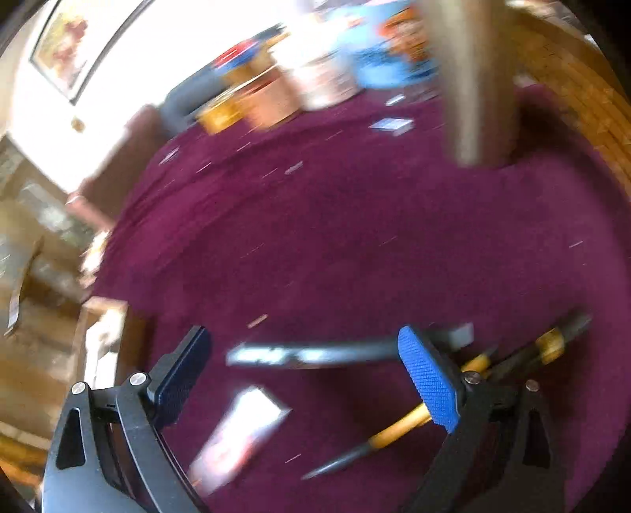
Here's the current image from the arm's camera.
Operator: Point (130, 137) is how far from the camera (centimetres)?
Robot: Depth: 113cm.
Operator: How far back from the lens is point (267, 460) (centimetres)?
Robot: Around 12cm.
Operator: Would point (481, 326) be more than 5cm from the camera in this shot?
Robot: Yes.
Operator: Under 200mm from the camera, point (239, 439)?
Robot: Yes.
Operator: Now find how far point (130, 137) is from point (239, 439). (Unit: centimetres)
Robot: Just about 172cm.
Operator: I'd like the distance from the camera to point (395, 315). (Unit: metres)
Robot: Roughly 0.14m from the viewpoint.
